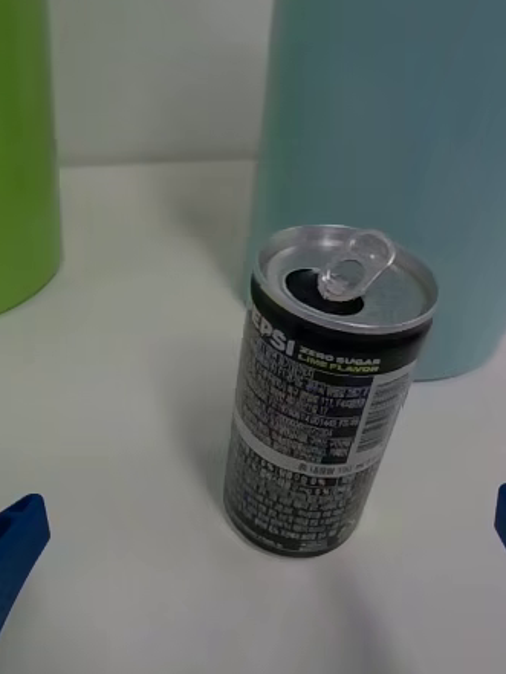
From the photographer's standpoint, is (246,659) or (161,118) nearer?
(246,659)

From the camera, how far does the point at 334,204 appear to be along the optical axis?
0.830 feet

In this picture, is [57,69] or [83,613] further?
[57,69]

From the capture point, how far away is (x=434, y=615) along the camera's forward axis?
19.4 centimetres

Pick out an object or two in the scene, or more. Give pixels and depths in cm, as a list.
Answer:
- light blue bin (448,77): 20.8 cm
- small dark aluminum can (323,402): 16.1 cm

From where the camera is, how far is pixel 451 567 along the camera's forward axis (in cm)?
21.0

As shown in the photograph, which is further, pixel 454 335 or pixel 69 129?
pixel 69 129

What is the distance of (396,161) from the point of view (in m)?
0.23

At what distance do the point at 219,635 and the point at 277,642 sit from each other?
0.02 meters

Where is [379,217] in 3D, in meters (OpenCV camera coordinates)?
(0.052, -0.049, 0.246)

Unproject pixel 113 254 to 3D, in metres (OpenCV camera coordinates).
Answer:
(-0.083, -0.049, 0.362)

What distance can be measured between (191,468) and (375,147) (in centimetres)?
14.4

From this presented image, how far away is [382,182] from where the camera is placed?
0.24 m

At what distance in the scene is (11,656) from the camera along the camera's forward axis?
0.17 meters

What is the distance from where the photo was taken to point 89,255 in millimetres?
357

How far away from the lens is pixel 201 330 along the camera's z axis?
0.31 m

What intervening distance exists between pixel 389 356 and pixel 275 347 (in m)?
0.03

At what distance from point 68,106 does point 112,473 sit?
0.973 feet
